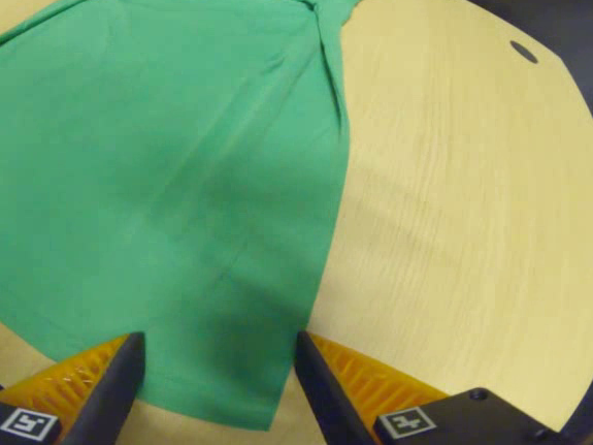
**Question:** Depth estimate for the point at 464,201, please. Tell me briefly.
**Answer:** 20.1cm from the camera.

**Question:** From the camera's point of view, is the point at 76,4 or the point at 368,398 farther away? Answer in a sentence.
**Answer:** I think the point at 76,4.

**Question:** So how far away from us is the point at 274,109 in this picture? Answer in a sentence.
**Answer:** The point at 274,109 sits about 19.6cm away.

**Question:** How far is the point at 23,108 from where the picture was taken? Tell me briefly.
**Answer:** Close to 16.1cm.

**Question:** 7cm: is the point at 228,144 farther than that from the camera? Yes or no?
**Answer:** Yes

